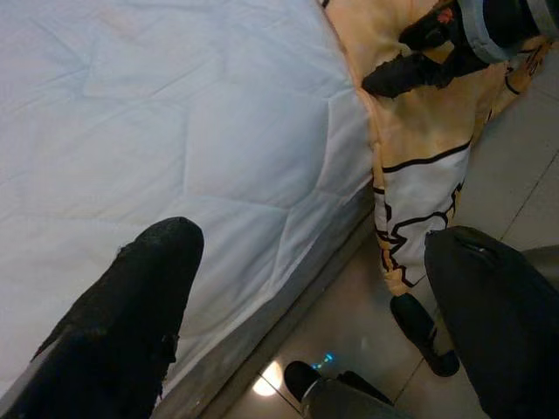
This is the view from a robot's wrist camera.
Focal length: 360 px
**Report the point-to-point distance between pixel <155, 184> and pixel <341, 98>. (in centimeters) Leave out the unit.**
16.5

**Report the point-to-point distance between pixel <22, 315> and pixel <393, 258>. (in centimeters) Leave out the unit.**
37.2

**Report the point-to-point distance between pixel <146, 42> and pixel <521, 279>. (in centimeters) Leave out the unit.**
33.3

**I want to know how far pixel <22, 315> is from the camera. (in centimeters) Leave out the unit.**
22.9

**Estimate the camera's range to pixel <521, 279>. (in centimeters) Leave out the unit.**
6.8

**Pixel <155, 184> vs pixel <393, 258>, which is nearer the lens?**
pixel <155, 184>

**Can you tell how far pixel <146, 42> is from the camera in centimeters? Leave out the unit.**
30.8

